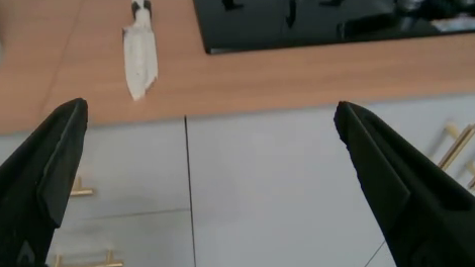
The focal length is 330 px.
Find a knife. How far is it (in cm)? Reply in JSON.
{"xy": [137, 48], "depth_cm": 42.9}
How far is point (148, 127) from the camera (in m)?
0.420
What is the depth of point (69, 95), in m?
0.384
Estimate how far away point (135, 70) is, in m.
0.402
